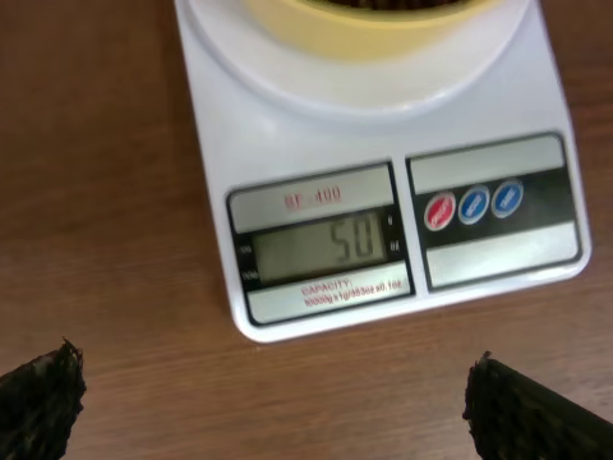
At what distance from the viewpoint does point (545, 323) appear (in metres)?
0.191

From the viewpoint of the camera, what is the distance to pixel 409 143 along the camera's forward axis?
0.561 feet

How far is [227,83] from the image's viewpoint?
16.6 cm

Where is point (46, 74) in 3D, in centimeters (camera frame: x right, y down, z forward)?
(-12.1, -7.2, 18.4)

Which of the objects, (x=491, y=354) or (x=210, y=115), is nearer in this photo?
(x=210, y=115)

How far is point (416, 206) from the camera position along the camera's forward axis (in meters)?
0.171

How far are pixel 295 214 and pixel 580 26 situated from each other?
0.172 metres

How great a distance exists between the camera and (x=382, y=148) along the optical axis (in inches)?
6.68

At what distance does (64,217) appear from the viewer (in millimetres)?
177

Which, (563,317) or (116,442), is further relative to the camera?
(563,317)

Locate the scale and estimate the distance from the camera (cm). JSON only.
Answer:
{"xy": [385, 219], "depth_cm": 17.0}

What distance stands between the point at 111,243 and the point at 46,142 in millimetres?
56

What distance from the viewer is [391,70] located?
15.6 centimetres

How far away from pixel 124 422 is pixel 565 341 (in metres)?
0.196

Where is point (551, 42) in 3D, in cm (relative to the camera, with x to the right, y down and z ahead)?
(11.9, -9.1, 20.7)

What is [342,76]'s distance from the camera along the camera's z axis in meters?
0.156

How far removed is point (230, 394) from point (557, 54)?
22.1cm

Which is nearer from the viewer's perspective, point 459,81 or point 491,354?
point 459,81
